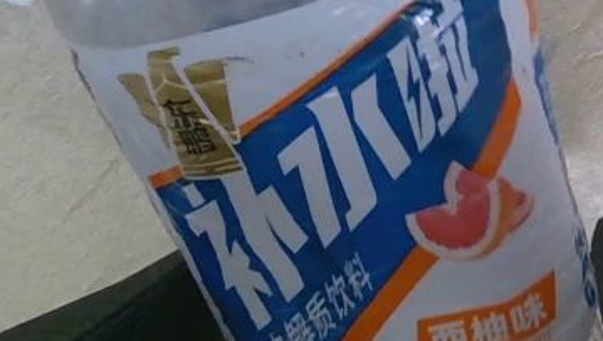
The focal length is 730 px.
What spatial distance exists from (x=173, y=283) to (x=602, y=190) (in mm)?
101

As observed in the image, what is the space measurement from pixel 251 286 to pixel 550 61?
0.085 m

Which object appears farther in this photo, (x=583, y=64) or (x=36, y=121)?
(x=36, y=121)

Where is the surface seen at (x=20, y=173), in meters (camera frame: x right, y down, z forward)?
(-0.061, 0.000, 0.180)

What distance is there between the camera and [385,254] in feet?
0.317

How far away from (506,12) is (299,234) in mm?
39

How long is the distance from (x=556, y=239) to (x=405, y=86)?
34 mm

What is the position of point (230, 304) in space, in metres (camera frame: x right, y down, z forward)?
(-0.009, 0.018, 0.105)

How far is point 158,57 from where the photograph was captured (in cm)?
8.9

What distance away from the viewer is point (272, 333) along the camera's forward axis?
0.104 m

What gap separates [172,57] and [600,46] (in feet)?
0.320

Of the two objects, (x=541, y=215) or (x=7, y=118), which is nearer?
(x=541, y=215)

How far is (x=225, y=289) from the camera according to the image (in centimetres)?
10.4

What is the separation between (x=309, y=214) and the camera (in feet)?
0.312

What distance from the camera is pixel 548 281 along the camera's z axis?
100 millimetres

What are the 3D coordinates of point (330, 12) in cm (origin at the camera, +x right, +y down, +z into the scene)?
(0.3, -1.8, 8.5)

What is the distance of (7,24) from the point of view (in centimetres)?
16.2

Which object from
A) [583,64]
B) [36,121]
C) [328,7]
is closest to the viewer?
[328,7]

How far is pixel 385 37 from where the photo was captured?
0.281ft

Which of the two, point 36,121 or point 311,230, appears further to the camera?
point 36,121

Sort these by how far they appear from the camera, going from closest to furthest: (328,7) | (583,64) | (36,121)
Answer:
(328,7) < (583,64) < (36,121)

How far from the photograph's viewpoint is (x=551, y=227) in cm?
9.9
